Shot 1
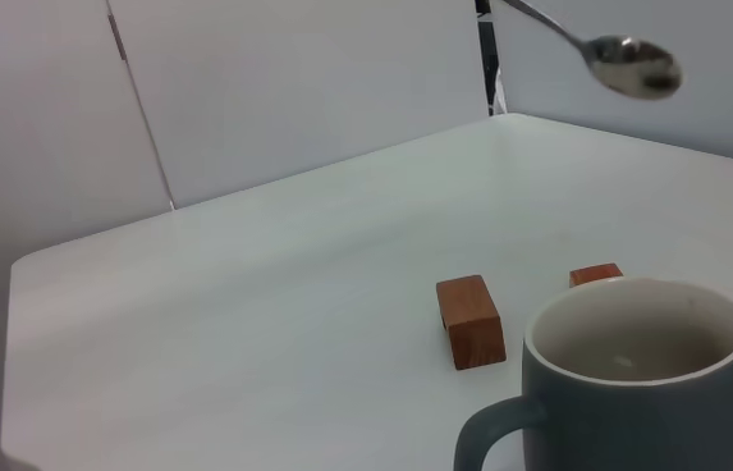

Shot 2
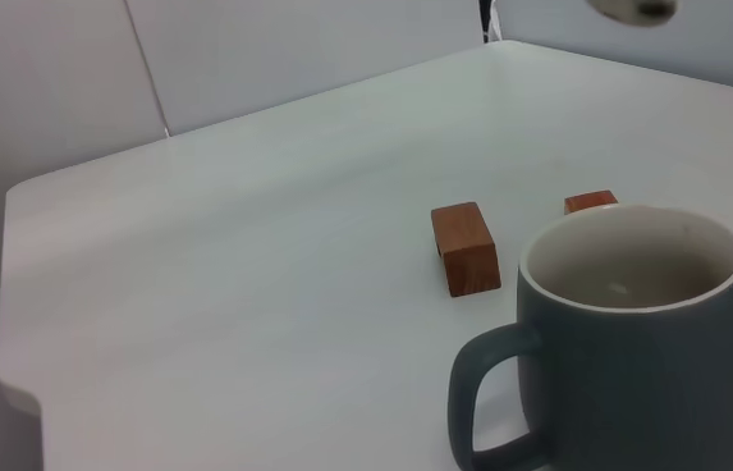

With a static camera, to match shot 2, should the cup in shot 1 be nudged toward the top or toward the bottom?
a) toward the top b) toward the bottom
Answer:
a) toward the top
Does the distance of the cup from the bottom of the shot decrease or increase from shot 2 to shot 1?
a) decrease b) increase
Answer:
a) decrease
